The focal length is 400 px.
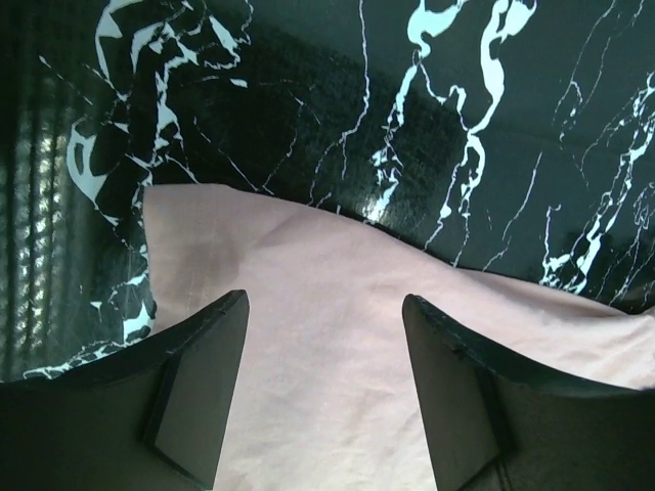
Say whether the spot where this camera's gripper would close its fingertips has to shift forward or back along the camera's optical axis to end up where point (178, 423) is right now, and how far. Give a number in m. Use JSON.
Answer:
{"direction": "back", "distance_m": 0.065}

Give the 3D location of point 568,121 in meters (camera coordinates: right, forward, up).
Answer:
(0.135, 0.223, 0.072)

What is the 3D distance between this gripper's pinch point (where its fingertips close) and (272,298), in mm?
51

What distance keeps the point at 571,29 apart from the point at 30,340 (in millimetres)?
289

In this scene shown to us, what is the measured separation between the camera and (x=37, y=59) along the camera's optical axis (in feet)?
0.42

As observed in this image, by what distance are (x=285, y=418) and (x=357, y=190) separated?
138mm

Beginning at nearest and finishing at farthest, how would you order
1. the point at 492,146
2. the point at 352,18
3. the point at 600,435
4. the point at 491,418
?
the point at 600,435 < the point at 491,418 < the point at 352,18 < the point at 492,146

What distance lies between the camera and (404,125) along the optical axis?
186 millimetres

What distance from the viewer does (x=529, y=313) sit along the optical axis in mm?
248

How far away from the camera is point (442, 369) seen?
0.330 ft

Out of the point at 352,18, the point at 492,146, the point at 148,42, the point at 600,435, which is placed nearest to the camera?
the point at 600,435

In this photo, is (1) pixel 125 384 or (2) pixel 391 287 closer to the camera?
(1) pixel 125 384

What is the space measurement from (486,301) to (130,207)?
0.19 m

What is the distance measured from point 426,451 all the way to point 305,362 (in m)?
0.15

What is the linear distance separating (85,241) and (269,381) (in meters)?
0.12

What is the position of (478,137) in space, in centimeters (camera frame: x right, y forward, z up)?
(7.7, 20.5, 5.8)

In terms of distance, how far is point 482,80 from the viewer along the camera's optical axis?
0.19 metres

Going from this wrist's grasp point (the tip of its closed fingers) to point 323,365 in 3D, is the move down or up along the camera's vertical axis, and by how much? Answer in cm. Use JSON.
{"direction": "down", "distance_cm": 4.7}

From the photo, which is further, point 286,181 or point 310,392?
point 310,392

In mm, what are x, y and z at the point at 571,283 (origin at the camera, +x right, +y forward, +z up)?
(176, 287, -25)

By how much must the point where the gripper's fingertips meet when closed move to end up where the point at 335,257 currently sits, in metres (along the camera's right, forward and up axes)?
(0.005, 0.043, 0.015)

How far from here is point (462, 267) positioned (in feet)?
0.78

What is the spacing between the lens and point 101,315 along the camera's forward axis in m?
0.17

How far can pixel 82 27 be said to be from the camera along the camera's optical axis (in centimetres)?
12.9

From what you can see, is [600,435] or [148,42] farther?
[148,42]

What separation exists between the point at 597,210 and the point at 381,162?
0.565ft

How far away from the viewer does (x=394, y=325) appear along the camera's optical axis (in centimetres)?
23.3
